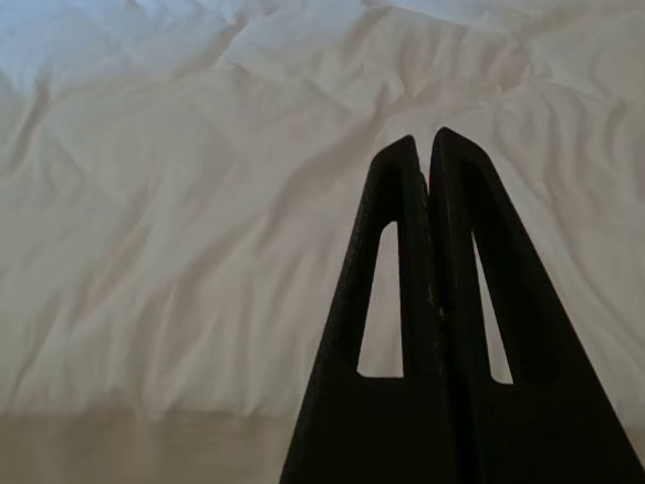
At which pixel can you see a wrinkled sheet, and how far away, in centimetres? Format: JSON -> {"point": [94, 168], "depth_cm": 58.2}
